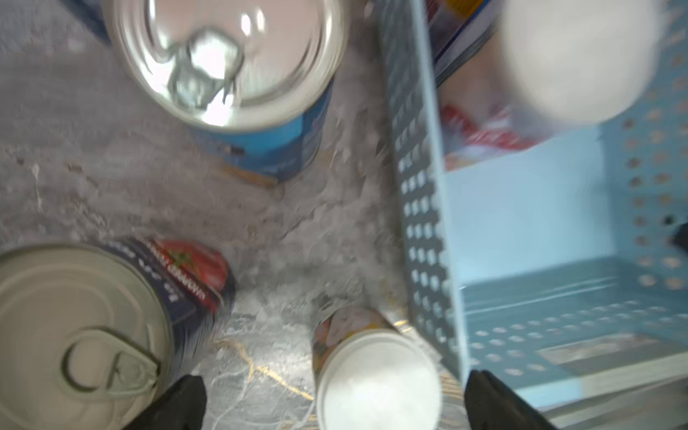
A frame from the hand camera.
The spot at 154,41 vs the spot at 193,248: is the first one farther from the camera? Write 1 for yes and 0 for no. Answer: 0
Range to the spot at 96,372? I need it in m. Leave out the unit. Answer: 0.093
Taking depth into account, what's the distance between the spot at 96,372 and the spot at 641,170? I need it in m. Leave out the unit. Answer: 0.362
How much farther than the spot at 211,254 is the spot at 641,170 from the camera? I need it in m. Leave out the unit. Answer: 0.046
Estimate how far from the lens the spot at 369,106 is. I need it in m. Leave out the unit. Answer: 0.225
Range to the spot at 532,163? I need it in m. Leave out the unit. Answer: 0.243
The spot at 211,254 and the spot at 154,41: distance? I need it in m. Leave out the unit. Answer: 0.121
